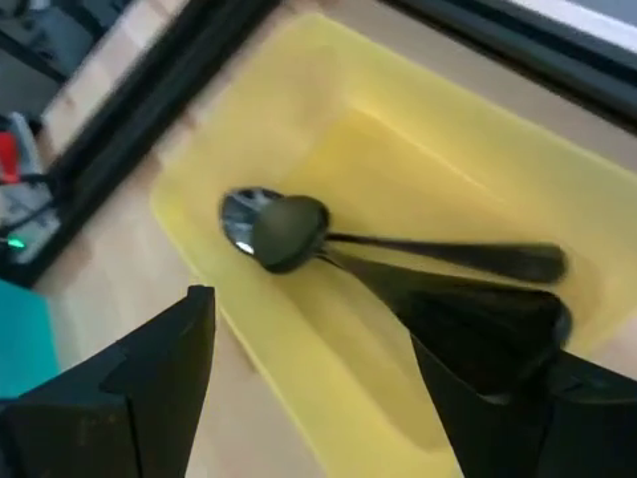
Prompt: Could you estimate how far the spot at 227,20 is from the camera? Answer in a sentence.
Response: It's 320 mm away.

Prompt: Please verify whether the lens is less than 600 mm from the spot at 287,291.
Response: Yes.

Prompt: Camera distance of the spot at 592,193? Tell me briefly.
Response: 164 mm from the camera.

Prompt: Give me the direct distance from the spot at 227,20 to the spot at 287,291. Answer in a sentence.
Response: The distance is about 216 mm.

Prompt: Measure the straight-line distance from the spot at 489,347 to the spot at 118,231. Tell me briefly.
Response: About 312 mm apart.

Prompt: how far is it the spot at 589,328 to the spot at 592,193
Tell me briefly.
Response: About 53 mm apart.

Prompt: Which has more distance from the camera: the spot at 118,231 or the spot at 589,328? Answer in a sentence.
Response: I'd go with the spot at 118,231.

